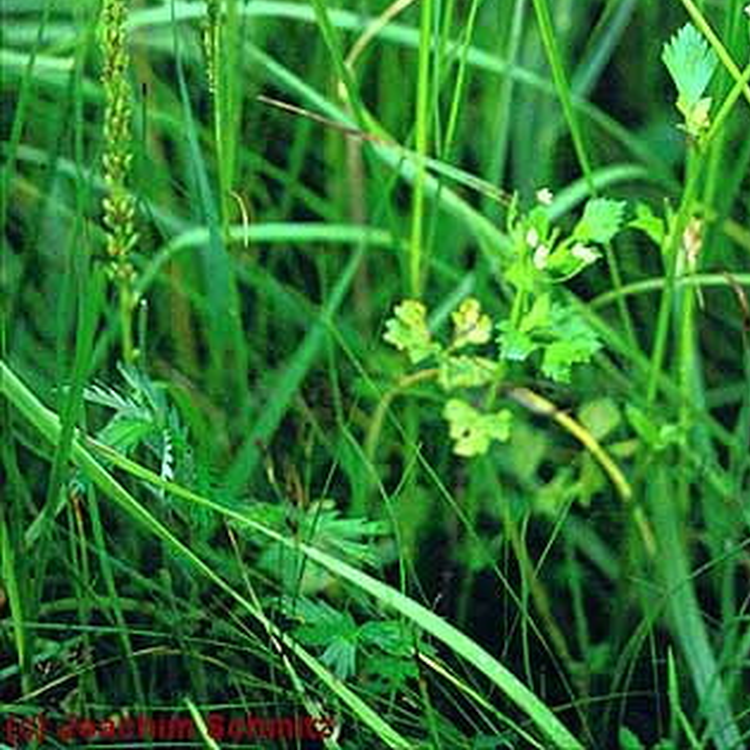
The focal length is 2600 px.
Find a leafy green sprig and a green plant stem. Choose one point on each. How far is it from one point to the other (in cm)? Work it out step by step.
Leafy green sprig: at (520, 329), depth ≈ 69.6 cm
Green plant stem: at (679, 241), depth ≈ 69.6 cm
Gap across the image ≈ 4.9 cm
Depth gap = 69.6 - 69.6 = 0.0 cm
Straight-line distance = √(gap across the image² + depth gap²) = √(4.9² + 0.0²) = 4.9 cm
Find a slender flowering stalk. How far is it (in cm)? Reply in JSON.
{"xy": [115, 39], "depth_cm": 64.4}
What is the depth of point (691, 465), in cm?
75.4
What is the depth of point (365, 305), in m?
0.849
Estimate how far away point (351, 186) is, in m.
0.887
